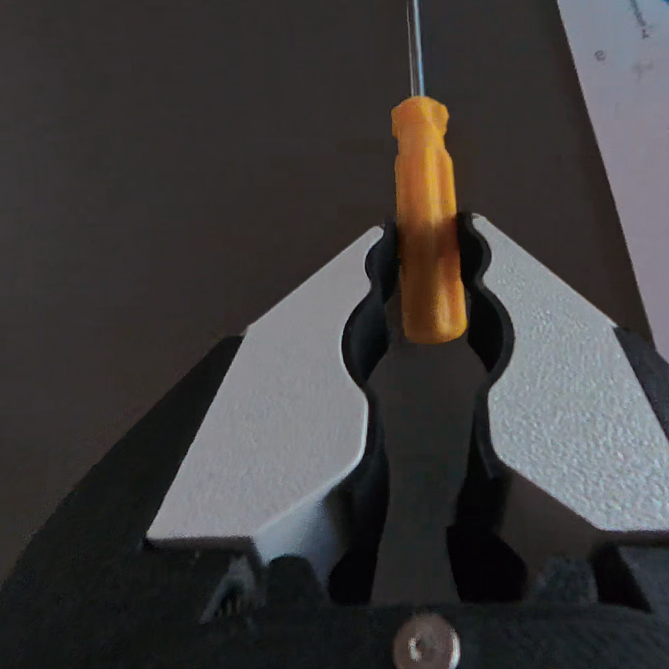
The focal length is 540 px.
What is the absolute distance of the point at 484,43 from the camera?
0.513 feet

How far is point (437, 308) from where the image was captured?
0.131 meters

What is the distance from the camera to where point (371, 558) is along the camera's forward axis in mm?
146

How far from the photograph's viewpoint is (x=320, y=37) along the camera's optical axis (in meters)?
0.174

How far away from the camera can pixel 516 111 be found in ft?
0.493

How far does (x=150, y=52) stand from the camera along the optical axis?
0.192 metres

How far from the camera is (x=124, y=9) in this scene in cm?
19.8

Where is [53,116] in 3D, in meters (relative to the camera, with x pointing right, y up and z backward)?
(-0.091, 0.077, -0.198)

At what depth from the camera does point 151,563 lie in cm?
7.0

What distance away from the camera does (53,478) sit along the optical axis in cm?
17.6
